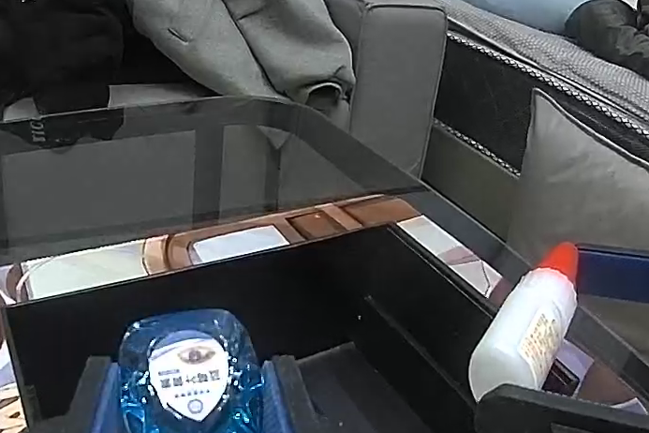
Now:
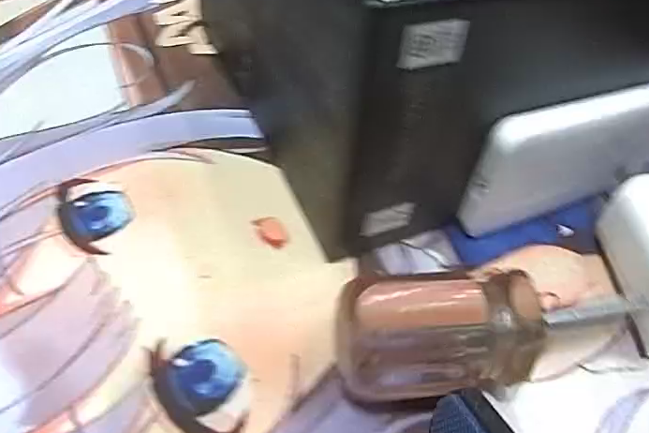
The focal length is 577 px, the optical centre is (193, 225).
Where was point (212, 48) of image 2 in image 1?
out of view
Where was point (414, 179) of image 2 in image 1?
out of view
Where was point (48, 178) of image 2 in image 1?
out of view
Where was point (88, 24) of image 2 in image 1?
out of view
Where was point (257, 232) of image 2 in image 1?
out of view
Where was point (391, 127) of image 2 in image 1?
out of view
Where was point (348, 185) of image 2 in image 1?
out of view
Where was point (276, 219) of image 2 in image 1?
out of view
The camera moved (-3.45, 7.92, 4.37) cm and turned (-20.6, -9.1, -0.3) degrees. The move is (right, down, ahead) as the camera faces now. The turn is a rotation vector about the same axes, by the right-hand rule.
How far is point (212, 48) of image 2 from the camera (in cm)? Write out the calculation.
In image 1: out of view, so can't triangulate
Depth ≈ 20.6 cm
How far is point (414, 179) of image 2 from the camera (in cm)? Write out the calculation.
In image 1: out of view, so can't triangulate
Depth ≈ 12.6 cm
